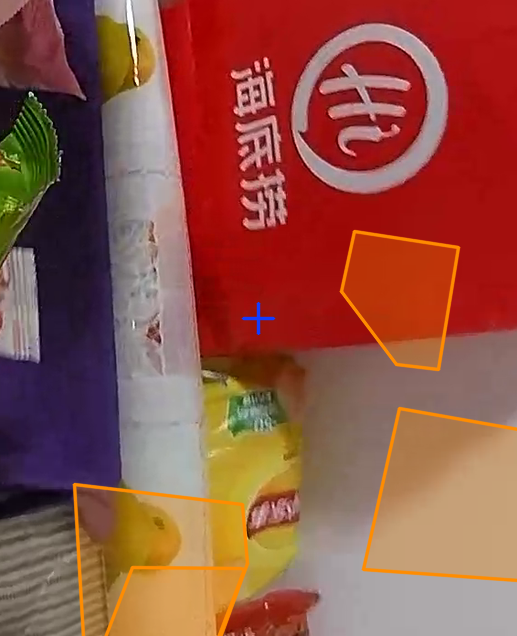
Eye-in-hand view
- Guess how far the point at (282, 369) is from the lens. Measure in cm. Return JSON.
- {"result_cm": 37.3}
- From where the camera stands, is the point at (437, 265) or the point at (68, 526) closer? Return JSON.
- {"result": "point at (437, 265)"}
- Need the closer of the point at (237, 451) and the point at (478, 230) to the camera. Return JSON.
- {"result": "point at (478, 230)"}
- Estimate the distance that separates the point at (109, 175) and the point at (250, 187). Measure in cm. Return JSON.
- {"result_cm": 7.6}
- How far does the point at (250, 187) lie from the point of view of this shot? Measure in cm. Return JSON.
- {"result_cm": 29.4}
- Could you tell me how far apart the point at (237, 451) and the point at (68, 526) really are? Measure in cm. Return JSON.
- {"result_cm": 10.8}
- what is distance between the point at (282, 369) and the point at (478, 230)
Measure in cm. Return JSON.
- {"result_cm": 17.6}
